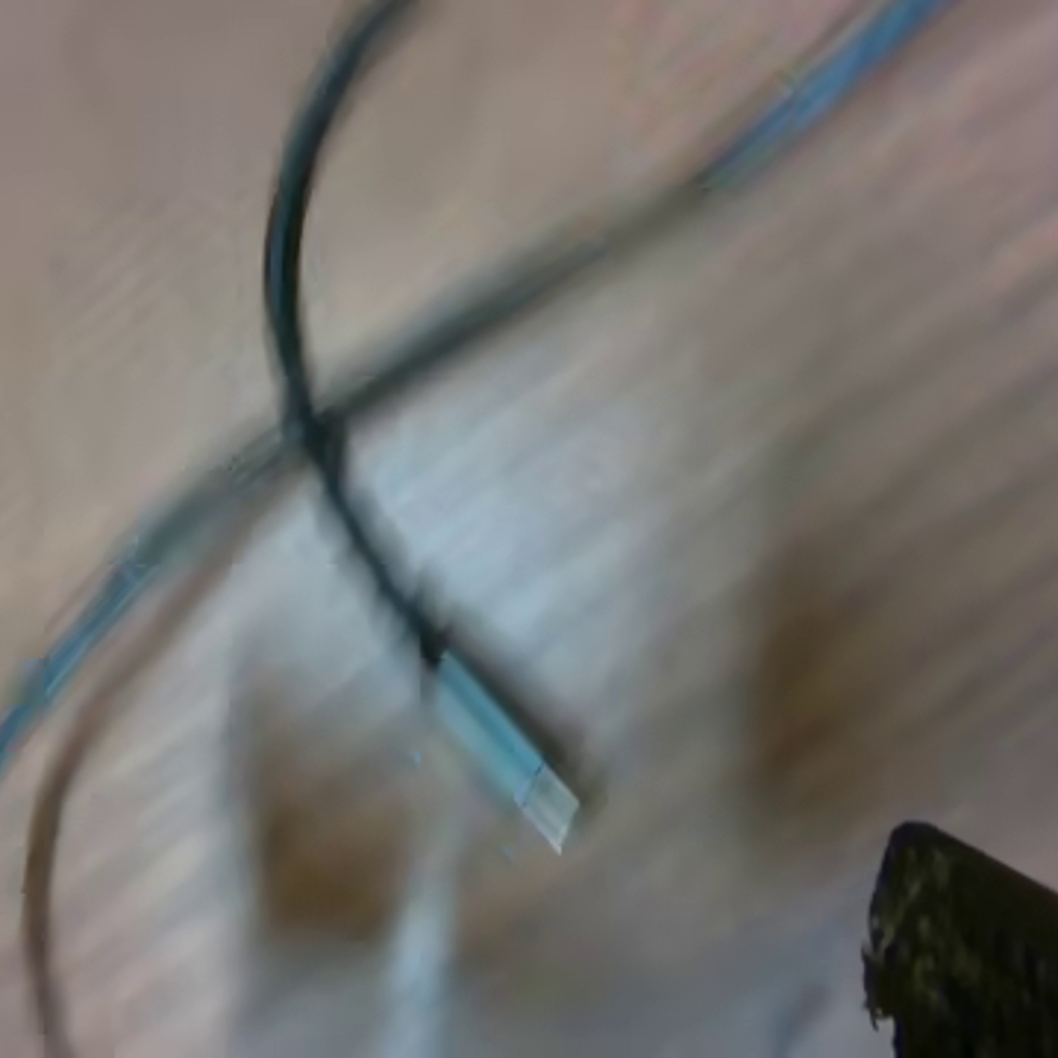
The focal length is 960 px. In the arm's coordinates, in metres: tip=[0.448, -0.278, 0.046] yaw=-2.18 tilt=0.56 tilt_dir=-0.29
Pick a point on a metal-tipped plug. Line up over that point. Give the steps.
Metal-tipped plug: at (509, 745)
Where the gripper would land: (477, 790)
Offset right in the image ≈ 0.005 m
Offset up in the image ≈ 0.007 m
Image right, in the arm's axes = (cos(yaw), sin(yaw)) = (cos(-2.18), sin(-2.18)) = (-0.572, -0.820)
Image up, in the arm's axes = (-sin(yaw), cos(yaw)) = (0.820, -0.572)
Move = offset right × image right + offset up × image up = 0.005 × (-0.572, -0.820) + 0.007 × (0.820, -0.572) = (0.003, -0.008) m
Goal = tip + move = (0.448, -0.278) + (0.003, -0.008) = (0.451, -0.286) m
Distance to move = √(0.003² + (-0.008)²) = 0.009 m
Lined up to begin with (within 0.02 m)? 0.009 < 0.02, so yes
